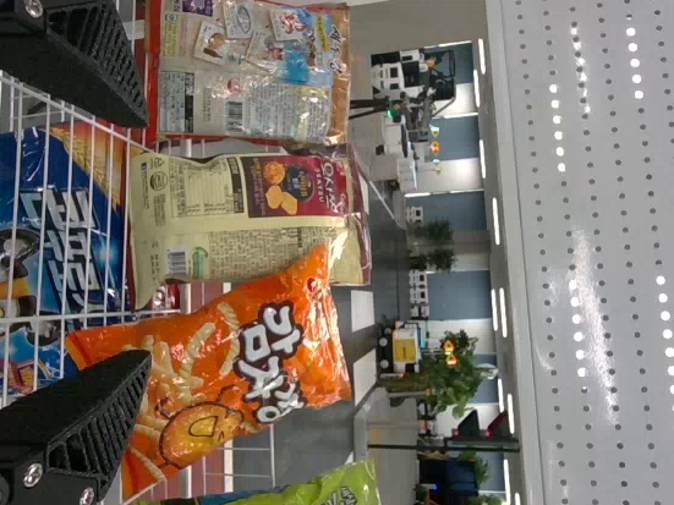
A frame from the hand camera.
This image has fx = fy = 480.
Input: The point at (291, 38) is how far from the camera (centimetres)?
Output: 50.5 centimetres
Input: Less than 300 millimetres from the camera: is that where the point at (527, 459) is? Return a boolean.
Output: false
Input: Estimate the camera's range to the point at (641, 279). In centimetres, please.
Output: 43.4 centimetres
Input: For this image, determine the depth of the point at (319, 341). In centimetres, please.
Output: 44.1 centimetres
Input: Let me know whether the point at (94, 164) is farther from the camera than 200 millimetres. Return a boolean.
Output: true
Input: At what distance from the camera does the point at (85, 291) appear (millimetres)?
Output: 449 millimetres
